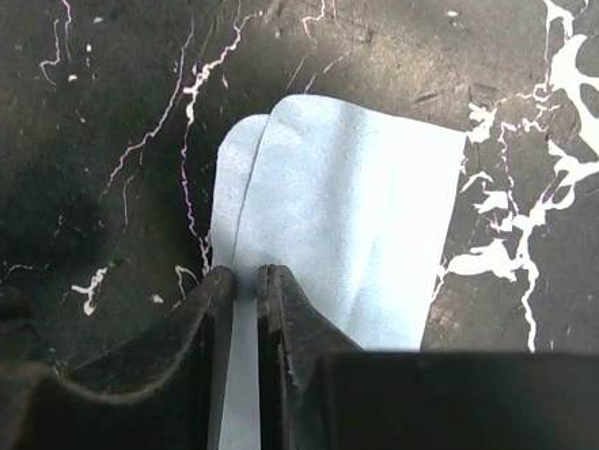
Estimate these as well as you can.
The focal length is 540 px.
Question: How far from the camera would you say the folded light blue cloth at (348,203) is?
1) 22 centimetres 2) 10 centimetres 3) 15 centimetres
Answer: 3

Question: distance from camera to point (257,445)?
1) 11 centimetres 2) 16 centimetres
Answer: 2

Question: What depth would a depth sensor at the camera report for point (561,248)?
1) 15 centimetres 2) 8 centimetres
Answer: 1

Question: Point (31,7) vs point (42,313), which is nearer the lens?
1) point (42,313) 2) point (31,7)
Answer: 2

